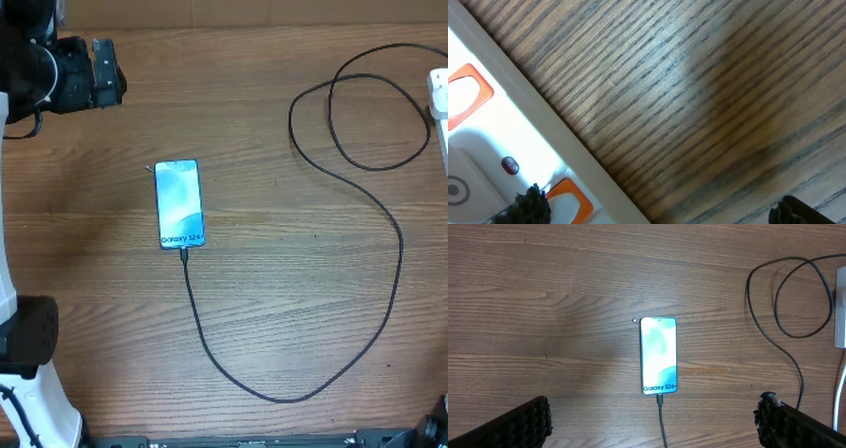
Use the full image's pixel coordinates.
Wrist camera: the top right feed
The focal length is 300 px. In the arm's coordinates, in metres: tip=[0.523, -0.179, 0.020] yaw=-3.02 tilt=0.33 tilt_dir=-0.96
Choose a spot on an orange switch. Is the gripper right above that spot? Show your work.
Orange switch: pixel (565, 210)
Going straight down, the gripper lands at: (678, 177)
Error right in the image ≈ -0.038 m
Error up in the image ≈ -0.006 m
Image right, in the arm's axes = (cos(yaw), sin(yaw)) = (cos(-3.02), sin(-3.02)) = (-0.993, -0.121)
Image up, in the arm's axes = (-sin(yaw), cos(yaw)) = (0.121, -0.993)
Move = error right * image right + error up * image up = -0.038 * (-0.993, -0.121) + (-0.006) * (0.121, -0.993) = (0.037, 0.011) m
Goal = tip + move = (0.523, -0.179) + (0.037, 0.011) = (0.560, -0.168) m
Length of the move = sqrt(0.037^2 + 0.011^2) = 0.039 m
Lined up (within 0.02 m)? 0.039 >= 0.02, so no
